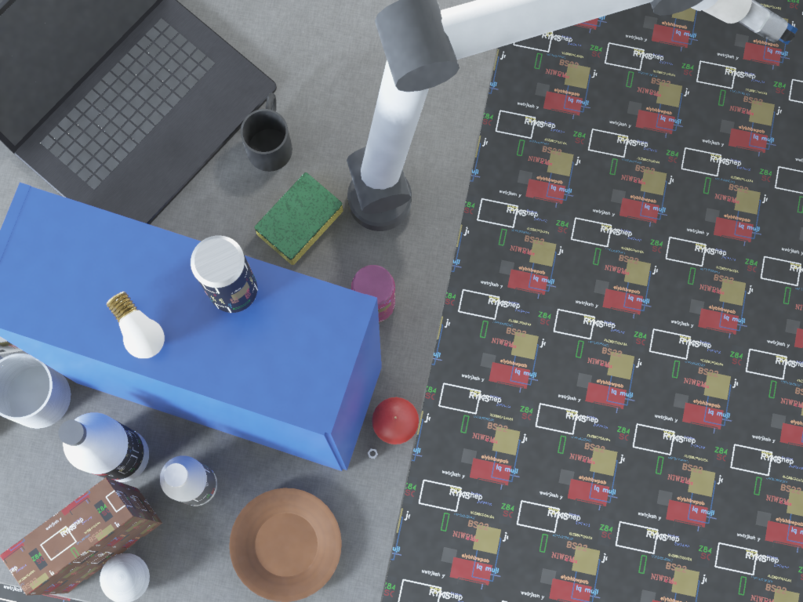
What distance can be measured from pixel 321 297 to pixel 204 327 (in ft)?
0.43

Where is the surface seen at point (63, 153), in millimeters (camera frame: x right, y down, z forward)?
(-502, -219, 1936)

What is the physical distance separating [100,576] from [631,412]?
4.097ft

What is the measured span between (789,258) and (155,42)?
4.688 ft

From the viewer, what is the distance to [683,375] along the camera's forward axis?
8.756ft

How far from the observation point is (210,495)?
1.81 m

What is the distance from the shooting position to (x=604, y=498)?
261.7 centimetres

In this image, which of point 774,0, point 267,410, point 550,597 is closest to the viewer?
point 267,410

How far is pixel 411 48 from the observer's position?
1364 mm

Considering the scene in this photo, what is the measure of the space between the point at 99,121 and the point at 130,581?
676 mm

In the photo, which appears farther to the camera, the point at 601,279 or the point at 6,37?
the point at 601,279

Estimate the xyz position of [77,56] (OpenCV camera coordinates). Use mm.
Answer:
(-477, -361, 1922)

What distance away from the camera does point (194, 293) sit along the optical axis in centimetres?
141.6

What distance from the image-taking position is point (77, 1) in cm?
186.7

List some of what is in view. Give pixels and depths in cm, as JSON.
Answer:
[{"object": "mug", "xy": [267, 137], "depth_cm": 195.1}, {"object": "laptop", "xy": [119, 98], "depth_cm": 195.4}]

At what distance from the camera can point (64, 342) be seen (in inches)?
55.30

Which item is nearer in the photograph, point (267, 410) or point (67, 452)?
point (267, 410)

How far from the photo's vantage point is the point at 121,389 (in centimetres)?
171.7
